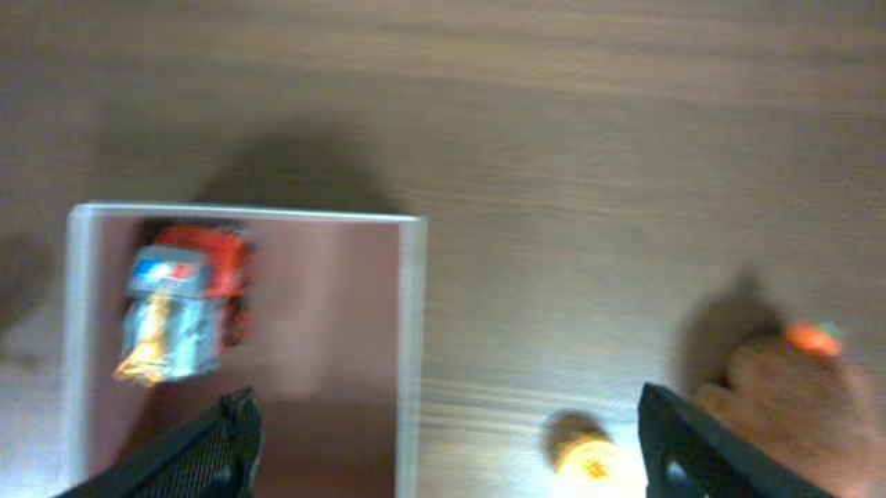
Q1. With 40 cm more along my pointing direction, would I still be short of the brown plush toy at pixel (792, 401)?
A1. No.

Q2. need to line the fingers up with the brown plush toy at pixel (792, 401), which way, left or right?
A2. To grasp the brown plush toy at pixel (792, 401), the jaws have to slide right.

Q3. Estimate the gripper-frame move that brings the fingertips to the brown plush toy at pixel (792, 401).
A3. The hand-frame displacement from the fingertips to the brown plush toy at pixel (792, 401) is 24.0 cm to the right, 15.0 cm down and 16.2 cm forward.

